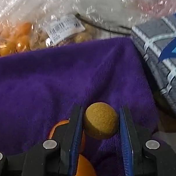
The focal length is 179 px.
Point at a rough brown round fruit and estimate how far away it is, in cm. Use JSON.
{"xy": [101, 120], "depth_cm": 10.4}
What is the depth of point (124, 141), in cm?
9.2
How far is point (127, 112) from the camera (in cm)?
10.8
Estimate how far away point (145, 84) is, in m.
0.152
